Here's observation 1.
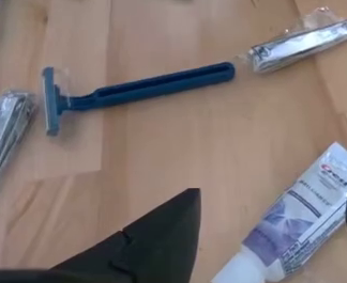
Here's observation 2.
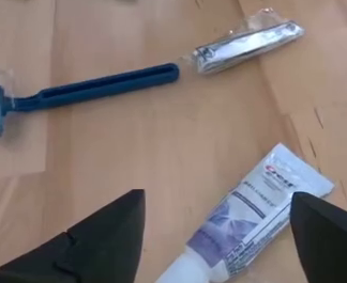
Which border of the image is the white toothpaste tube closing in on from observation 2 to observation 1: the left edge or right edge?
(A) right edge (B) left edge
(A)
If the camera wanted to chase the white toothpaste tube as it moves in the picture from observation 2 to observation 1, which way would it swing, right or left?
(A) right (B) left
(A)
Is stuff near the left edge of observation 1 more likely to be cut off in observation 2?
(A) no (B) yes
(B)
